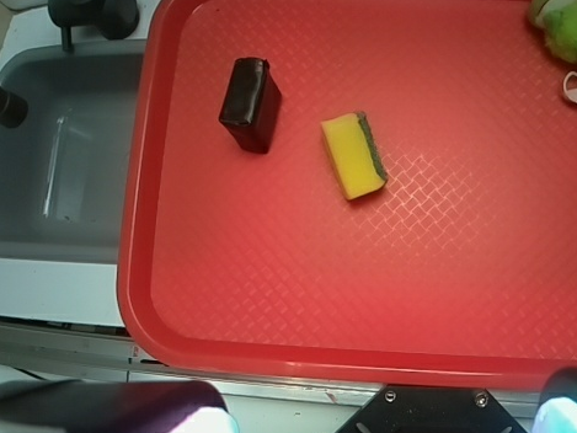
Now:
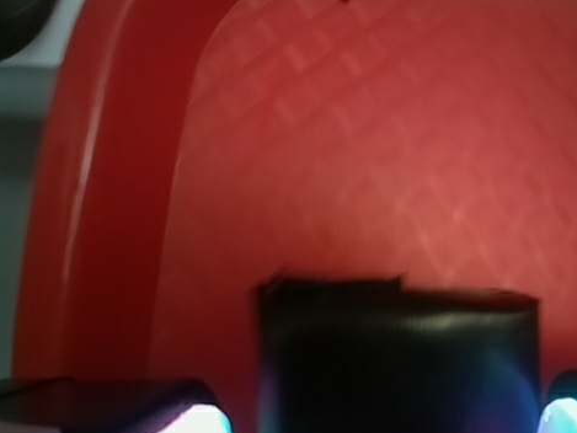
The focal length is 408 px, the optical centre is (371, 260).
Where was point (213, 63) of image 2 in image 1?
[186, 30]
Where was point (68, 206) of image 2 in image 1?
[153, 58]
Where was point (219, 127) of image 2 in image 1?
[188, 45]
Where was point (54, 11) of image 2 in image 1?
[140, 24]
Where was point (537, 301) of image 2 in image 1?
[268, 74]
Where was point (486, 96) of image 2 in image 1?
[255, 27]
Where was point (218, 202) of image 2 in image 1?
[188, 62]
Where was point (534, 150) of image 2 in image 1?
[267, 38]
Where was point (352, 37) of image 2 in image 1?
[220, 19]
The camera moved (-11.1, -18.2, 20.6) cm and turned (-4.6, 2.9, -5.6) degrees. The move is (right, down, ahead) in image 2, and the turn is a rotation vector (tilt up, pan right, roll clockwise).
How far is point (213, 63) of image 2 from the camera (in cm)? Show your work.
Same point in image 1: (186, 30)
Lens distortion: too large to triangulate
Estimated depth ≈ 8.2 cm
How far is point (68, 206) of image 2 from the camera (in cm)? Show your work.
Same point in image 1: (153, 58)
Lens distortion: too large to triangulate
Estimated depth ≈ 6.5 cm
